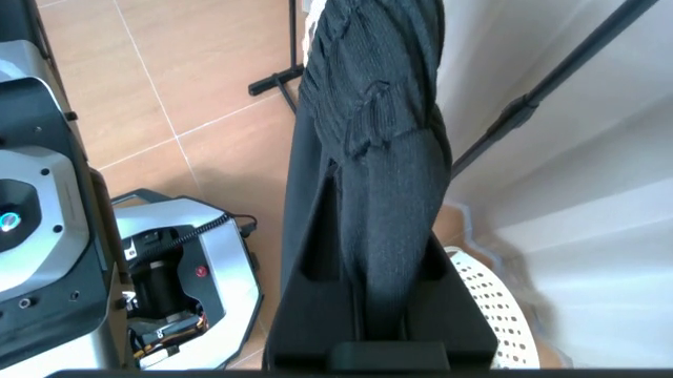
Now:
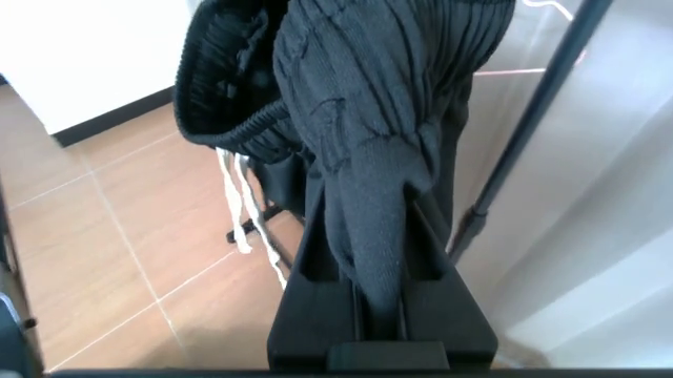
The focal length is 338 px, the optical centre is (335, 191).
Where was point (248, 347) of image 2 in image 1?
[260, 192]
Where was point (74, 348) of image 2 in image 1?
[100, 163]
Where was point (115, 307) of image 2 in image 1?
[136, 134]
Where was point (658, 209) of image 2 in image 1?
out of view
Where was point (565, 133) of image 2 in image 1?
[658, 36]
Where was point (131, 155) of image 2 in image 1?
out of view
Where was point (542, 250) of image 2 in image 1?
[564, 163]
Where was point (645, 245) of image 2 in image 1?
out of view
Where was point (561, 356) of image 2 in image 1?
[542, 258]
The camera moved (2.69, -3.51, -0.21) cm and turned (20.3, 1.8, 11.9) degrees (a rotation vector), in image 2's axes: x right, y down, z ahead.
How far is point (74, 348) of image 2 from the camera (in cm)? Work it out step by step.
Same point in image 1: (100, 163)
Lens distortion: small
With the camera's turn undone = (100, 163) rotated by (-20.3, -1.8, -11.9) degrees = (81, 341)
Shift in x = 81 - 74 = 7 px, too small to triangulate
Depth ≈ 114.2 cm
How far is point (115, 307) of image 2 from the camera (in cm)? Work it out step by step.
Same point in image 1: (136, 134)
Lens distortion: small
With the camera's turn undone = (136, 134) rotated by (-20.3, -1.8, -11.9) degrees = (121, 300)
Shift in y = 300 - 307 = -7 px, too small to triangulate
Depth ≈ 124.0 cm
